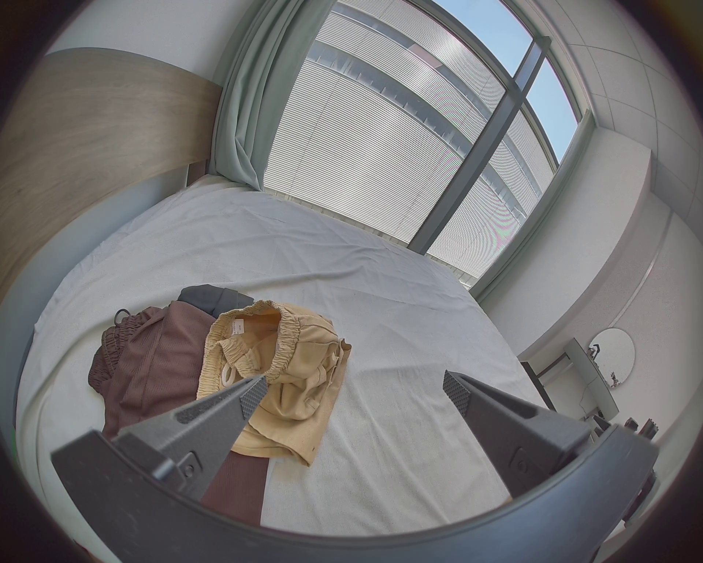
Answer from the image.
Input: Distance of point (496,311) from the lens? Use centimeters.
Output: roughly 172.2 cm
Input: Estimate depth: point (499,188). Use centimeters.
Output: roughly 125.9 cm
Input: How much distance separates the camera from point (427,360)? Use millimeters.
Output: roughly 540 mm
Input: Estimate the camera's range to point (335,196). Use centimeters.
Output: roughly 117.7 cm
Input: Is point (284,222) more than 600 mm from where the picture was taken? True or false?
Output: true
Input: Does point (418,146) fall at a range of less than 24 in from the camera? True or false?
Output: false
